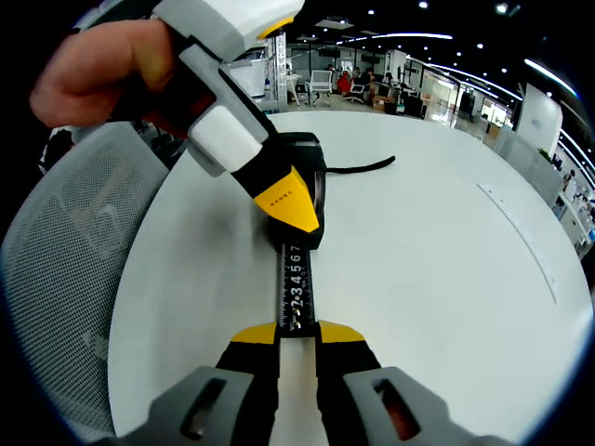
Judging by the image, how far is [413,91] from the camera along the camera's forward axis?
3.25m

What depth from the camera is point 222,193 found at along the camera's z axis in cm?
23.6

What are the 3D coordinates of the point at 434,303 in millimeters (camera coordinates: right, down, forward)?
(114, 63, 131)

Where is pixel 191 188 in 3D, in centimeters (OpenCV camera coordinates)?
(-16.0, -6.1, 25.1)

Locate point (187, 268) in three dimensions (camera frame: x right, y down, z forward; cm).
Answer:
(-10.6, 3.5, 15.9)

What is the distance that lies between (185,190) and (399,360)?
12.38 inches

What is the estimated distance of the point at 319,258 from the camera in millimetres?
168

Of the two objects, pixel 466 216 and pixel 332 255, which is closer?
pixel 332 255

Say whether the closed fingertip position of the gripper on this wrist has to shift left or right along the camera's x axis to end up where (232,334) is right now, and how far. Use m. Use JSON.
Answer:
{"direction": "left", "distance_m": 0.053}

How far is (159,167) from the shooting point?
0.926 ft

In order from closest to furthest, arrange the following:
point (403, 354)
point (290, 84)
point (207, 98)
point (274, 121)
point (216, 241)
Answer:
point (207, 98)
point (403, 354)
point (216, 241)
point (274, 121)
point (290, 84)

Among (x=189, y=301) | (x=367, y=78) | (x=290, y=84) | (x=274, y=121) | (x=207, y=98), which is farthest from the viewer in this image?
(x=367, y=78)

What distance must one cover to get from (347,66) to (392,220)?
19.300 feet

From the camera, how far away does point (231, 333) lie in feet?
0.40

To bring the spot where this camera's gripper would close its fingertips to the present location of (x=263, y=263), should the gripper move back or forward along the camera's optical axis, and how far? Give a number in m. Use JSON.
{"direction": "forward", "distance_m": 0.039}

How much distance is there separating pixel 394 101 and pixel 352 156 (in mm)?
4704

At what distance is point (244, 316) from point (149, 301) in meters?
0.10

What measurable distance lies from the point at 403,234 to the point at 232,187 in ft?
0.70

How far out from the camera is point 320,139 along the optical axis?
1.160ft

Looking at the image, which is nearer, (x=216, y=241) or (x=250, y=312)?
(x=250, y=312)

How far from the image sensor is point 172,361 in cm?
9.9

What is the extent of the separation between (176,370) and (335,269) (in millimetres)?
154

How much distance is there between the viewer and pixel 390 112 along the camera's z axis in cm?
350.1

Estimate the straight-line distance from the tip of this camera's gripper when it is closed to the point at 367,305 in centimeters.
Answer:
4.8

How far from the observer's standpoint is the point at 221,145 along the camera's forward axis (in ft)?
0.27

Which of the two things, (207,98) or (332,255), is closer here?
(207,98)

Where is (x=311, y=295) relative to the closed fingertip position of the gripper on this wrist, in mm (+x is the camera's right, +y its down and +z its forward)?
(3, -17, 5)
